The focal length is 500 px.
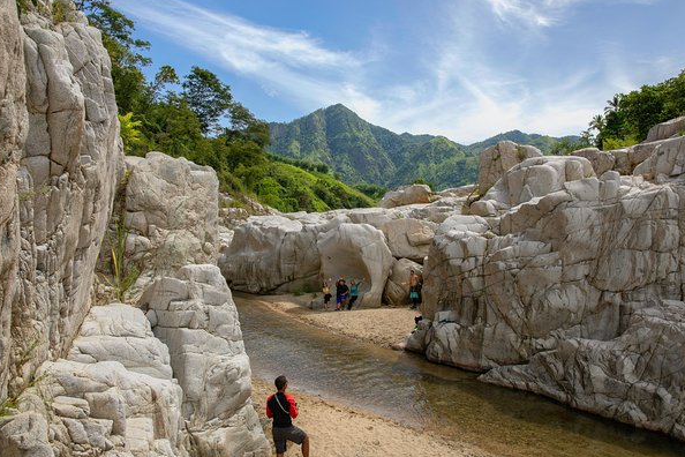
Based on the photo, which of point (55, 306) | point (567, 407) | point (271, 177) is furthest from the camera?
point (271, 177)

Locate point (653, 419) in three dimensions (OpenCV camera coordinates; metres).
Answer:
(7.89, 4.84, 12.52)

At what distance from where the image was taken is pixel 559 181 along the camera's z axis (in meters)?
22.6

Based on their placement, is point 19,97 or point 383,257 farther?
point 383,257

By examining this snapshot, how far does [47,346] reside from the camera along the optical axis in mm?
6598

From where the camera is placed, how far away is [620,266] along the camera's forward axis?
15.0 meters

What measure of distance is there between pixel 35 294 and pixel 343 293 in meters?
19.3

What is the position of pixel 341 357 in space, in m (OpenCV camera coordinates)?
(-0.01, 4.69, 18.22)

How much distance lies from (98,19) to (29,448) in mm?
39986

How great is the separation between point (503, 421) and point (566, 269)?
5.37 metres

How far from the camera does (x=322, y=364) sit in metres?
17.4

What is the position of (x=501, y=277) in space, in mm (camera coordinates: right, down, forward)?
(5318, 1640, 16548)

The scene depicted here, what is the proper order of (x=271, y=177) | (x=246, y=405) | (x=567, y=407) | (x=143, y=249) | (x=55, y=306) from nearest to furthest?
(x=55, y=306), (x=246, y=405), (x=143, y=249), (x=567, y=407), (x=271, y=177)

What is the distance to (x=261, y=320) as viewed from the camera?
76.0 feet

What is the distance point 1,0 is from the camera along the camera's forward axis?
4654mm

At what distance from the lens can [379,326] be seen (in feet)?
71.8

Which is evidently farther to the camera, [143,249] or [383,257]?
[383,257]

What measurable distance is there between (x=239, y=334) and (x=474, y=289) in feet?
32.6

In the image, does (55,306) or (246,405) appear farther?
(246,405)

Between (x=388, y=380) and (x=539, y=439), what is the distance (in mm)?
5094

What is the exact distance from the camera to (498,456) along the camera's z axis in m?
11.2

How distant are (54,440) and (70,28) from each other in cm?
564

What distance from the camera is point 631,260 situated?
14.9 m
